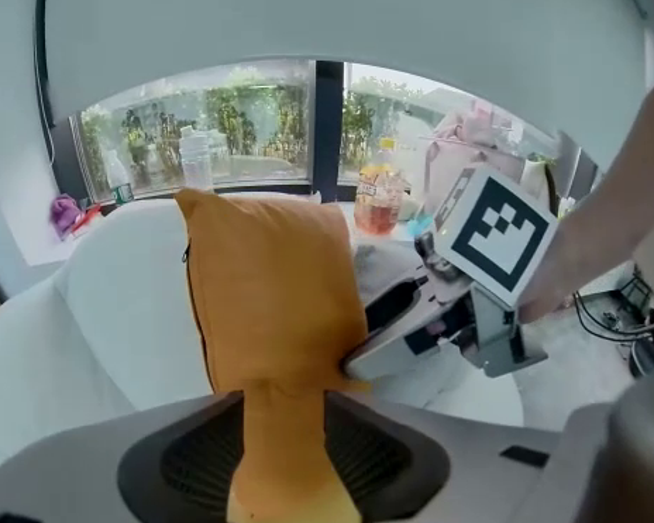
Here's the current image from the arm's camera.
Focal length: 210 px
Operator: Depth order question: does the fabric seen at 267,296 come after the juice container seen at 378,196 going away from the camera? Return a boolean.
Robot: False
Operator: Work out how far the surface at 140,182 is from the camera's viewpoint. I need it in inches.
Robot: ~26.4 inches
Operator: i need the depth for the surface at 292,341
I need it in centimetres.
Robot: ~15.7 centimetres
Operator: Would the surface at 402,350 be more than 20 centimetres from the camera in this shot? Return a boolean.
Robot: False
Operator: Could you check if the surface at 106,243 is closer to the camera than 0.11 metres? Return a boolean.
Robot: False
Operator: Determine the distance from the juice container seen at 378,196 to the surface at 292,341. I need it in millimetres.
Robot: ~402 millimetres
